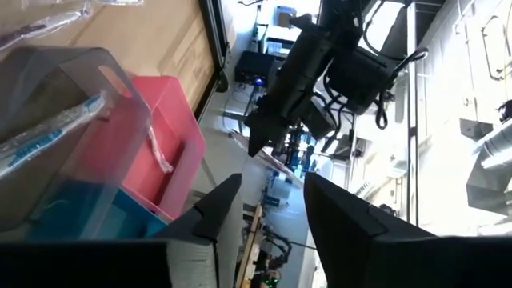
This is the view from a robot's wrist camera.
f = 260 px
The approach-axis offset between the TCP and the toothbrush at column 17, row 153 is 13.2 cm.
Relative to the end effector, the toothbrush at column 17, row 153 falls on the left.
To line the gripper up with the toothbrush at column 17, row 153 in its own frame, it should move 24.0 cm to the left and 4.2 cm down.
